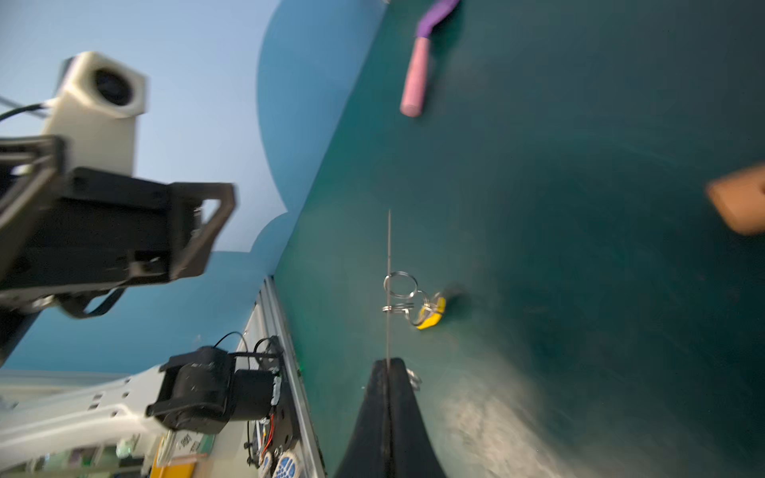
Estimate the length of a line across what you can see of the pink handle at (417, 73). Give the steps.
Real size ≈ 10.7 cm
Opposite edges: (409, 116), (425, 38)
Size in the image = √((425 - 409)² + (116 - 38)²) = 80 px
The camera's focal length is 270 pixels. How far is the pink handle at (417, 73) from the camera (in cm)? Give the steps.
Depth = focal length × real size / size in the image = 270 × 10.7 / 80 = 36.1 cm
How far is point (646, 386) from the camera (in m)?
0.130
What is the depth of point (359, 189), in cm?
43.9
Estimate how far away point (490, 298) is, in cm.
20.5
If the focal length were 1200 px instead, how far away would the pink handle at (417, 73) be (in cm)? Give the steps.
Depth = focal length × real size / size in the image = 1200 × 10.7 / 80 = 160.5 cm
